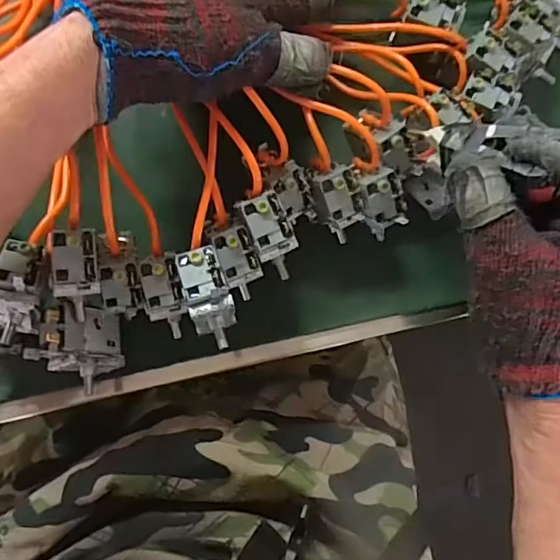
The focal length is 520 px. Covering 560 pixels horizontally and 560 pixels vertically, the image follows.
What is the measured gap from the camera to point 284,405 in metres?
0.412

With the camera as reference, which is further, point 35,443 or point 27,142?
point 35,443

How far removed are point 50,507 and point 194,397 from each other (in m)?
0.123

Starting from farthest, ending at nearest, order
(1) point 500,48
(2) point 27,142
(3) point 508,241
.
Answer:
(1) point 500,48 → (3) point 508,241 → (2) point 27,142

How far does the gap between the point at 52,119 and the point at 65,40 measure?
0.120ft

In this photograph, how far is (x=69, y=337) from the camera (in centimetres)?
31.2

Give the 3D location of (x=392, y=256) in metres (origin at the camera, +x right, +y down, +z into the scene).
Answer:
(0.079, -0.016, 0.367)

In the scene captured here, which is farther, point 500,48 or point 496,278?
point 500,48

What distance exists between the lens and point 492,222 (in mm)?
274

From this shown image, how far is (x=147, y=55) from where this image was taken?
255 millimetres

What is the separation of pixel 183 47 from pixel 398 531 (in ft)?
1.174

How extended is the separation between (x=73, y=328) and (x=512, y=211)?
0.843 feet

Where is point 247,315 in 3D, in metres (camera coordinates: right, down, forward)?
(-0.022, 0.024, 0.353)

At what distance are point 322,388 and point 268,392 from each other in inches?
1.74

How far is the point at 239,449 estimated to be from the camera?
36.9 centimetres

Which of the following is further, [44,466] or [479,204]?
[44,466]

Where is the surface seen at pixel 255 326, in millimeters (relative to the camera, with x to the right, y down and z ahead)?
(-17, 32, 355)

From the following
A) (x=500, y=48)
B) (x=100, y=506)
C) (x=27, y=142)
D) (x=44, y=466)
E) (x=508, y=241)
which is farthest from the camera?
(x=44, y=466)

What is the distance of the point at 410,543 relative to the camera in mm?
393

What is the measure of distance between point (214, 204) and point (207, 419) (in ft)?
0.556

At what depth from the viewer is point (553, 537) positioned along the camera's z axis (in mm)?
293

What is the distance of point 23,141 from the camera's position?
0.778 feet

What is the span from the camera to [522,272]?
0.267 m
